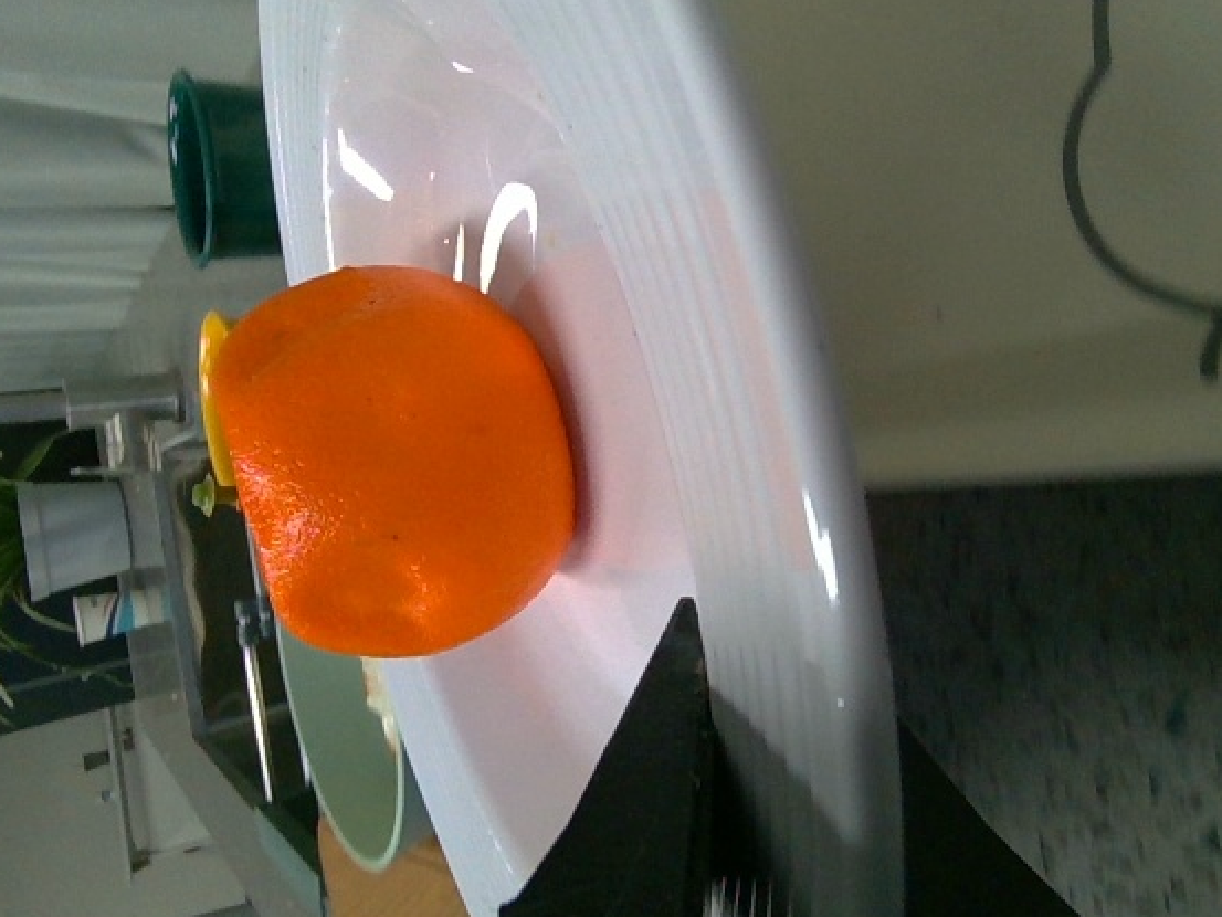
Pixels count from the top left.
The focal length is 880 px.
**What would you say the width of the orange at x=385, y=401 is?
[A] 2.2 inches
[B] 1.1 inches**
A

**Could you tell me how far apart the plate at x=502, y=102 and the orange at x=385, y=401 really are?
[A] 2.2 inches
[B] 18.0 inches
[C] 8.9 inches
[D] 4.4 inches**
A

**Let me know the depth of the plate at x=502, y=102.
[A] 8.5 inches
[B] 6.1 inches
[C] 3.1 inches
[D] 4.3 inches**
B

